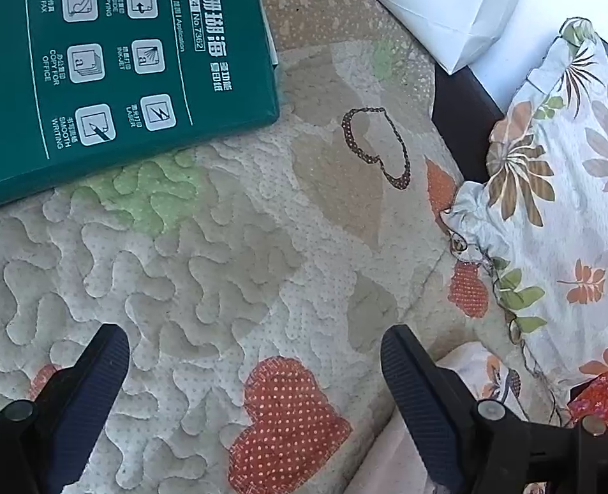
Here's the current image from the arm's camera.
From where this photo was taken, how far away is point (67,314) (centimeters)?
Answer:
16.2 cm
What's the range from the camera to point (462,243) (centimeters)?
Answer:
44.5 cm
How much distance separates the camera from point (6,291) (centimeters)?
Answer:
14.4 cm
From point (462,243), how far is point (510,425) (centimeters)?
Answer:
40.4 cm
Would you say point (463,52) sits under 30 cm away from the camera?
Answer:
No
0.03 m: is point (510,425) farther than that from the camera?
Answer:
Yes
